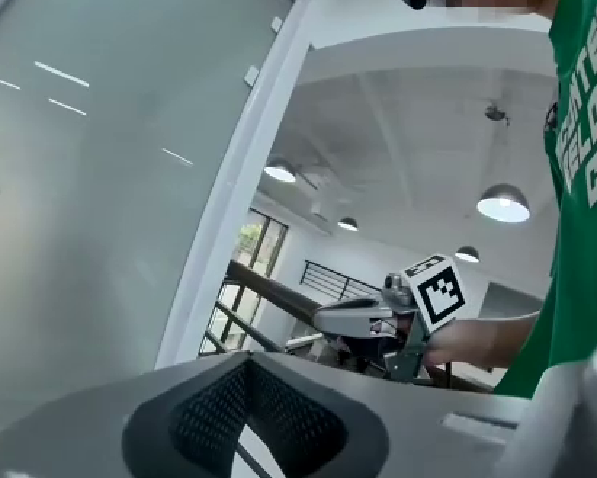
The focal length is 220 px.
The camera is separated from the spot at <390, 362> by 25.5 cm.
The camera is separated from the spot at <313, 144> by 423.4 cm.
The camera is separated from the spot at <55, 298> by 39.8 cm.
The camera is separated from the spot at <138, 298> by 62.5 cm.
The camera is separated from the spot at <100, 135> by 42.7 cm.
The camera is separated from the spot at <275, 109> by 85.1 cm.
